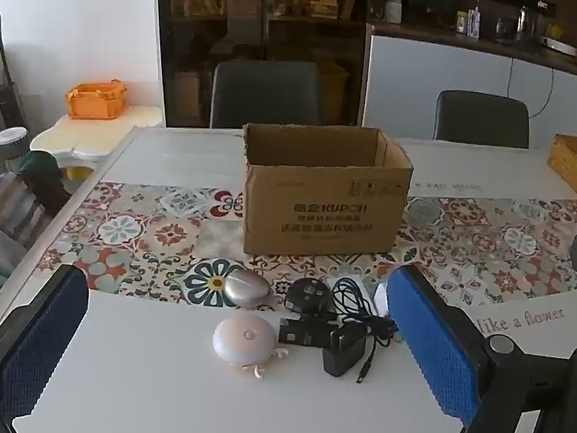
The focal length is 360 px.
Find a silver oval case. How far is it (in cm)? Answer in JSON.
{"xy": [244, 287], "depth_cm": 43.7}
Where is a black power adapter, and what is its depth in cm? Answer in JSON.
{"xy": [344, 347], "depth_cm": 32.9}
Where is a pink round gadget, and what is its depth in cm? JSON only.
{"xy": [244, 342], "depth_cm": 35.7}
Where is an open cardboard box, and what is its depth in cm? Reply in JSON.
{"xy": [323, 197], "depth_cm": 46.8}
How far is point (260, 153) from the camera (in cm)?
59.7
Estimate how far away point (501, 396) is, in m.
0.05
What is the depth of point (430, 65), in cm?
121.3
